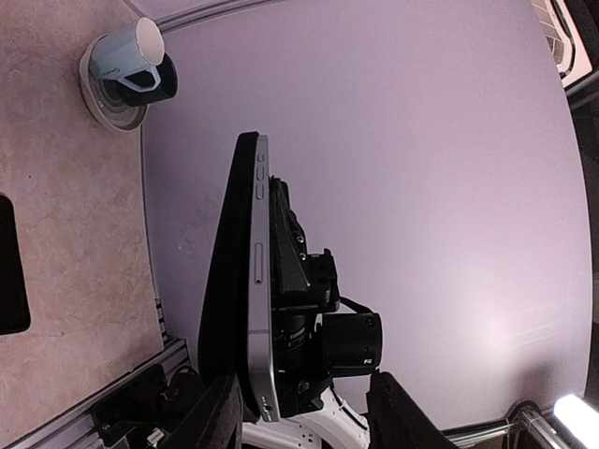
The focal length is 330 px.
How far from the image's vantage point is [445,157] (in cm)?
58.7

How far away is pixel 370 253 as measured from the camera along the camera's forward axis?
607 mm

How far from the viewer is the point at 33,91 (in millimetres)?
308

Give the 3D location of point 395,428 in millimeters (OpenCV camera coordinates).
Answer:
(23, 50, 69)

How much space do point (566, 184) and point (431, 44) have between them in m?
0.418

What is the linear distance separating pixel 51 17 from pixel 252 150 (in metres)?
0.457

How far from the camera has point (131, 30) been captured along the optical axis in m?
0.373

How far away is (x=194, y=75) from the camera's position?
65.7cm

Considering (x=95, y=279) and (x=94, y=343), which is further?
(x=95, y=279)

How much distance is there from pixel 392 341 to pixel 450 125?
17.24 inches

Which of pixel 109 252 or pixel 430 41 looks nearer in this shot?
pixel 109 252

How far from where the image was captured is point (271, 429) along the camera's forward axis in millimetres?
436

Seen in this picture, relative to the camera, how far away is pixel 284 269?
0.746 feet

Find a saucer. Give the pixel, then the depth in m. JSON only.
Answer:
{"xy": [114, 114], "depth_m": 0.484}

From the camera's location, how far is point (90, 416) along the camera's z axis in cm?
33.9

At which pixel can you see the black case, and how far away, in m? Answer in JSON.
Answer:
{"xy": [229, 282], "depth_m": 0.113}

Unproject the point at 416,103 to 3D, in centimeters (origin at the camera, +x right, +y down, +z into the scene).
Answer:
(22.9, -24.0, 59.4)

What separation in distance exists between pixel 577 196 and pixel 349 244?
1.728 feet

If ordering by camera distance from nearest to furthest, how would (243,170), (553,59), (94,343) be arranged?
(243,170), (94,343), (553,59)
